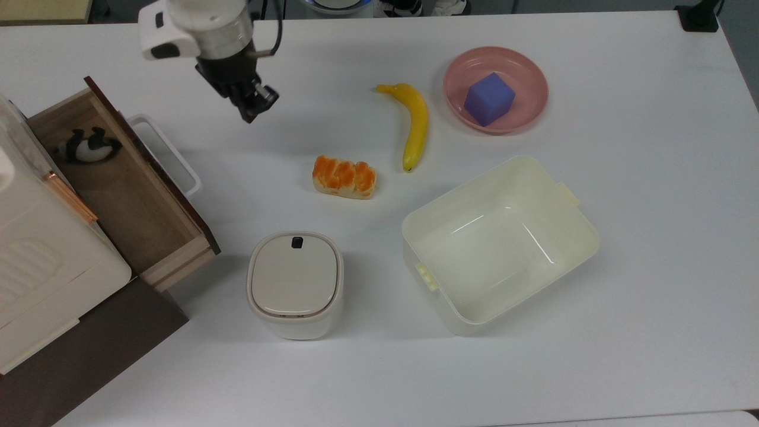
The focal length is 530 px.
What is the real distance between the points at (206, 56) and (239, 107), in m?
0.160
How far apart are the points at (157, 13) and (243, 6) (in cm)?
10.3
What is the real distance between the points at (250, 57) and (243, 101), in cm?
9.0
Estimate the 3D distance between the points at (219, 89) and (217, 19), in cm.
19.4
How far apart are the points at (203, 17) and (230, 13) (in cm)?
2.9
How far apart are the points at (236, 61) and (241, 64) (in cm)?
1.1
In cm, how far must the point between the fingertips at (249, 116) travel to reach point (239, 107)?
3.6
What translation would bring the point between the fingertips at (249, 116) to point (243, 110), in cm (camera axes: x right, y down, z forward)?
0.1, -0.1, -4.3
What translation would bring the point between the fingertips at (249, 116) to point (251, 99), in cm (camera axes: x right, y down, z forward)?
1.4, -1.6, -4.8
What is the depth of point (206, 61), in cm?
63.1
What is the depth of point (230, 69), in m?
0.645
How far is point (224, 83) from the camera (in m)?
0.665
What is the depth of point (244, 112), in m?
0.774
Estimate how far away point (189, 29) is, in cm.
57.4
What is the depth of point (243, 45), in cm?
61.9
